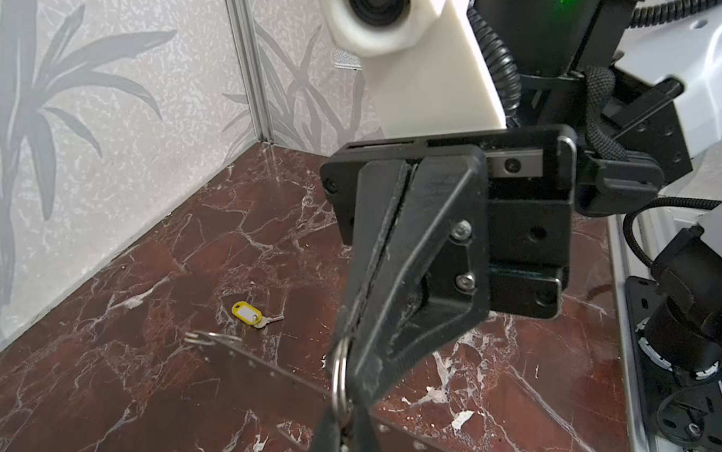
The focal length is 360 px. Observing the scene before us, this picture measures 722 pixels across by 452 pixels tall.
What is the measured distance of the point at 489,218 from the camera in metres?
0.146

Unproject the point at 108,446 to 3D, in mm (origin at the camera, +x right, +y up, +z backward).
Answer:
(-264, -214, -364)

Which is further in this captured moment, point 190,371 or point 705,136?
point 190,371

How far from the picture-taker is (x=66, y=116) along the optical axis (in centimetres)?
49.7

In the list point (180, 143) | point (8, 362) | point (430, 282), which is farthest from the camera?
point (180, 143)

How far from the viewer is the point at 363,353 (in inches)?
3.89

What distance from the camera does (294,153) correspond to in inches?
31.00

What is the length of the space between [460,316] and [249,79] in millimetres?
806

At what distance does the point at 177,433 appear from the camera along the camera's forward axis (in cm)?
37.3

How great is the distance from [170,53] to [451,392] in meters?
0.678

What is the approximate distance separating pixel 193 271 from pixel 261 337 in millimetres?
168

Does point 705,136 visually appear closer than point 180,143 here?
Yes

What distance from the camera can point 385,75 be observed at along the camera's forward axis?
14.2cm

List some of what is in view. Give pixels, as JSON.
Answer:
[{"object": "keyring", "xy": [247, 314]}]

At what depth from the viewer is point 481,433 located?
371 millimetres

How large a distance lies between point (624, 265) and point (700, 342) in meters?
0.174

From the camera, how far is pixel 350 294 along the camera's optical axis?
0.364 feet

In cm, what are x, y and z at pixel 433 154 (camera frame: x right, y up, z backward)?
(2.7, 2.5, -13.6)
